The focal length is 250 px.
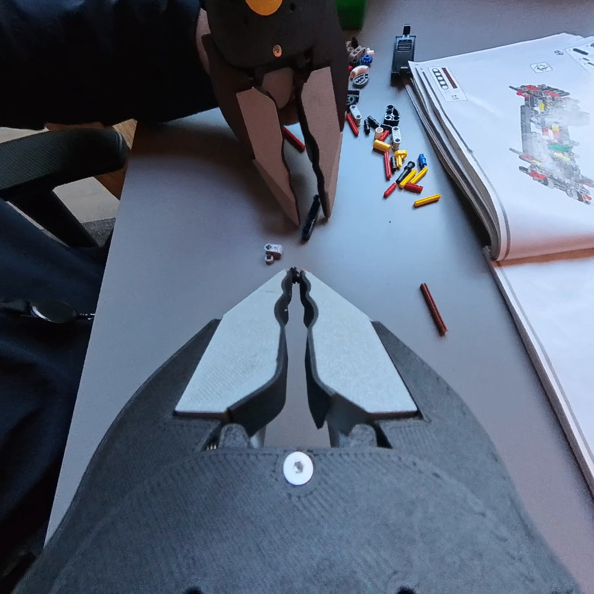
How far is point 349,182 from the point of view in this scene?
24.2 cm

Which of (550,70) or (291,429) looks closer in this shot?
(291,429)

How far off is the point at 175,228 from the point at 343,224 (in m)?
0.16

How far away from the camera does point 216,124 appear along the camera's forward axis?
0.29 m

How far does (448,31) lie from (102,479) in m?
0.51

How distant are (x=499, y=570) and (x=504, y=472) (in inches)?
0.80

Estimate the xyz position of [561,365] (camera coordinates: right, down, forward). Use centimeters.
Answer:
(17.1, 4.4, 16.1)

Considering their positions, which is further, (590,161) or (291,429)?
(590,161)

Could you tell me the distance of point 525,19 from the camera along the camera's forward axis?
302 mm

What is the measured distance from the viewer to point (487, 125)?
0.753 feet

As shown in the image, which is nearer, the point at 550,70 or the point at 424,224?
the point at 424,224

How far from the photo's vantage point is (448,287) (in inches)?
7.62

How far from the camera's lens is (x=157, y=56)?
231mm

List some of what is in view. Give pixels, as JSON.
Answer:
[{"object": "small black pin", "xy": [293, 271]}]

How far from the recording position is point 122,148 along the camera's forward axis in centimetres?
33.3

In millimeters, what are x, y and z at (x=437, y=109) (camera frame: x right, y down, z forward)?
(137, -182, 243)

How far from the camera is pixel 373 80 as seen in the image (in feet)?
0.96

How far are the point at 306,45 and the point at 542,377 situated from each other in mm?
266
